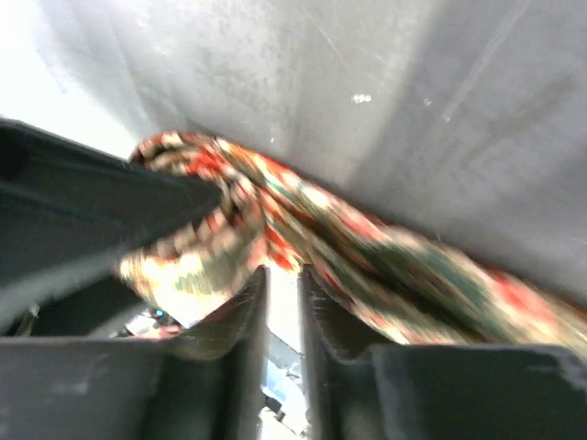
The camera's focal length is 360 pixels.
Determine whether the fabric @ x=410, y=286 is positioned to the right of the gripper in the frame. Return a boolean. true
